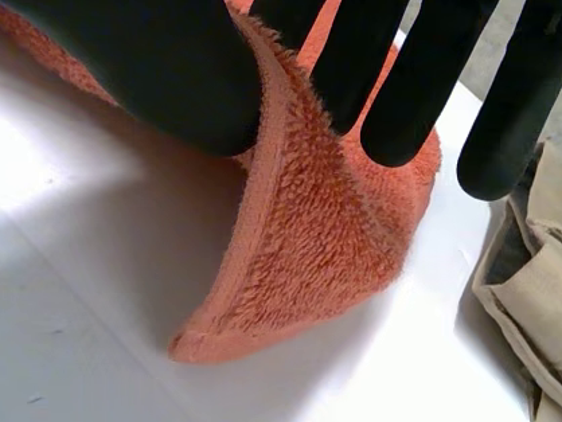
(1) Depth estimate for point (12, 247), please. (in centimetres) Digits only.
Solution: 13.0
(2) Estimate how far from the lens point (445, 329) is. (in centimetres) Digits only.
Solution: 19.9
(3) How far from the camera would you say point (127, 288) is, in centimetres? Digits only.
Solution: 13.9
(4) How much distance lies between point (18, 164) and point (445, 329), point to point, in centimetres? Digits only.
Solution: 15.3
(5) Please estimate how far point (127, 288) lies from point (120, 356). (in centimetres) Digits only.
Solution: 1.8
(6) how about point (120, 356), is it farther than 9 cm from the camera
Write 1 for yes and 0 for no.
Solution: 1
(7) Guess how far point (18, 164) is from the lens. (in centimetres) Digits only.
Solution: 14.3
(8) distance from camera to point (41, 178), in centimetres? Digits only.
Solution: 14.4
